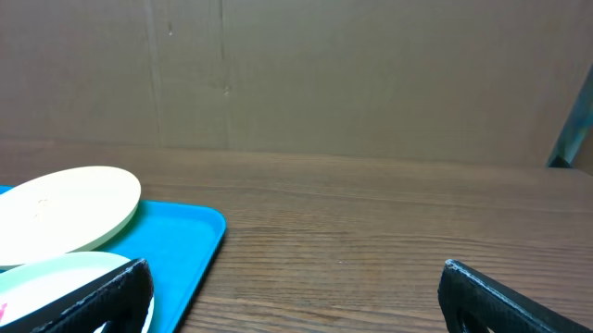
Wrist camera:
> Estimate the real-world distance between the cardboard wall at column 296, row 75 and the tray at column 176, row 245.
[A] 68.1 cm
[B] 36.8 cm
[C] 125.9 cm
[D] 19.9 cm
[B] 36.8 cm
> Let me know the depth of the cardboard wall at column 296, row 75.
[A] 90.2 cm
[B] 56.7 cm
[B] 56.7 cm
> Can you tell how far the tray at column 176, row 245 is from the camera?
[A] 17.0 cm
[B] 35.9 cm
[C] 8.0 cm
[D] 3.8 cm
[B] 35.9 cm
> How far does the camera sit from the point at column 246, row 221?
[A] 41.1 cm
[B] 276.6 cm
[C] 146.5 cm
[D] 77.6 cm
[A] 41.1 cm
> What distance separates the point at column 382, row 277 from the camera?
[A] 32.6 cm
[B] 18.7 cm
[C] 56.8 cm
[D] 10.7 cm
[A] 32.6 cm
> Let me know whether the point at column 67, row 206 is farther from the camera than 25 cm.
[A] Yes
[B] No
[A] Yes
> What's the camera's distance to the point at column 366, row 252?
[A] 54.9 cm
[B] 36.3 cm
[B] 36.3 cm
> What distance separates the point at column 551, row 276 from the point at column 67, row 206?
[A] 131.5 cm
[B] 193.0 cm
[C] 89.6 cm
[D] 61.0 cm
[D] 61.0 cm
